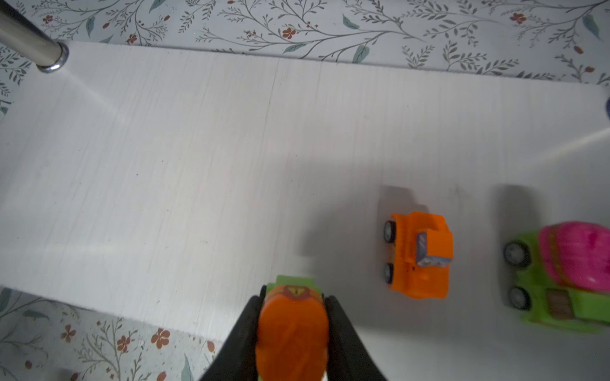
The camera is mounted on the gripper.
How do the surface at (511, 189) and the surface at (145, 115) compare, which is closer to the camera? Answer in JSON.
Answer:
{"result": "surface at (511, 189)"}
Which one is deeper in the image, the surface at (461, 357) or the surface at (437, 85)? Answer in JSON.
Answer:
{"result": "surface at (437, 85)"}
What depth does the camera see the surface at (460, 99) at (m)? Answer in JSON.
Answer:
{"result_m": 0.155}
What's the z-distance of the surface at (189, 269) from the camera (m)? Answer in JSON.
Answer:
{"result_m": 0.144}
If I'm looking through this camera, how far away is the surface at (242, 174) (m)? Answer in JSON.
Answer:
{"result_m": 0.156}
